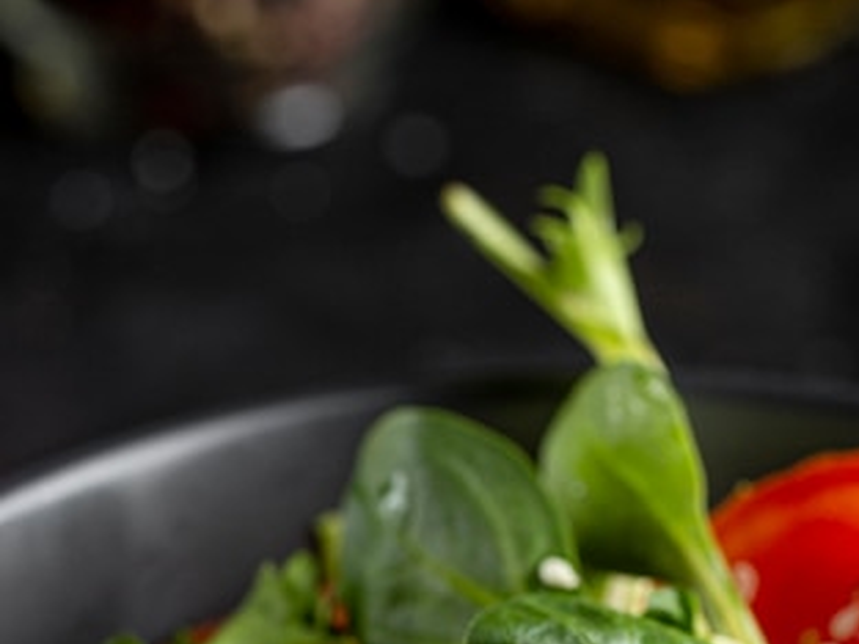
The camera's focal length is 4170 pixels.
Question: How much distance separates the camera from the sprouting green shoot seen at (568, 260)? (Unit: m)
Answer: 0.557 metres.

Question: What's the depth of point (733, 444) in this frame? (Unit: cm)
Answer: 56.1 centimetres.

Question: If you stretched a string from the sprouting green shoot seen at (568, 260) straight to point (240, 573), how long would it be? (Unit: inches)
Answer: 2.4 inches.

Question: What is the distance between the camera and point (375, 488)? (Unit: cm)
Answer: 51.8 centimetres.

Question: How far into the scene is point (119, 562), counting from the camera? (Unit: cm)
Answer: 54.3 centimetres.

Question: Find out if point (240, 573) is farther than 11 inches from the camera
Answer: Yes.

